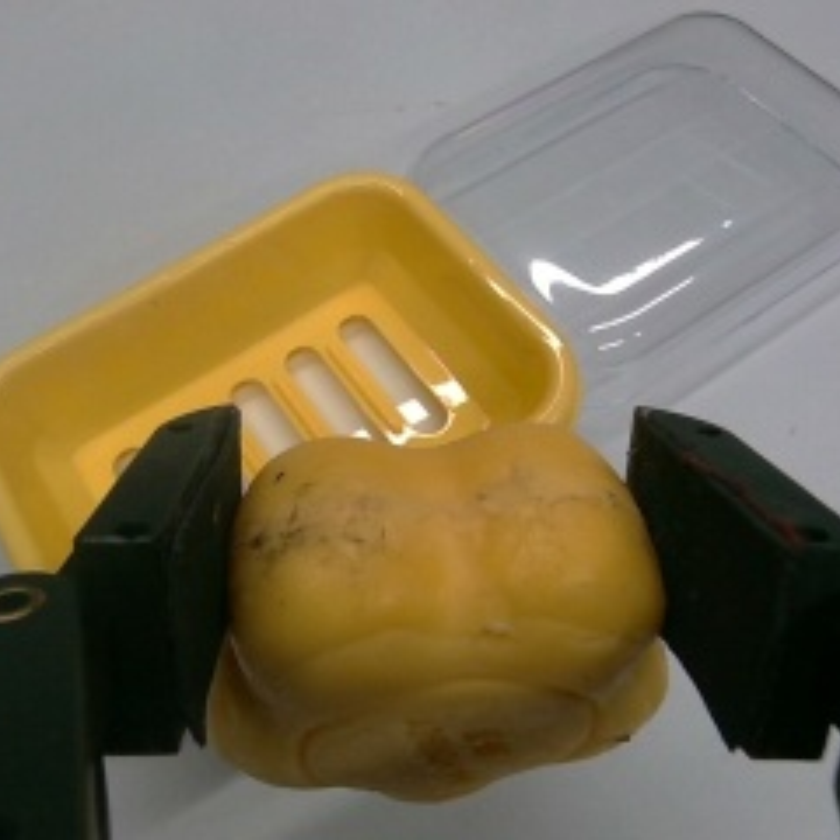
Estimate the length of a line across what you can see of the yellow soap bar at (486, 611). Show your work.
True size ≈ 4.8 cm
Edges: (234, 624), (664, 603)
Size in pixels = √((664 - 234)² + (624 - 603)²) = 431 px
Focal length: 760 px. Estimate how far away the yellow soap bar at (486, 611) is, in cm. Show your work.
Depth = focal length · true size / size in pixels = 760 · 4.8 / 431 = 8.5 cm
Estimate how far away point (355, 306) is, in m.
0.212
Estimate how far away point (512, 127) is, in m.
0.254
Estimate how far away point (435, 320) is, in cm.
20.4
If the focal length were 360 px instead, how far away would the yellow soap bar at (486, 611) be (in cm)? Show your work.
Depth = focal length · true size / size in pixels = 360 · 4.8 / 431 = 4.0 cm
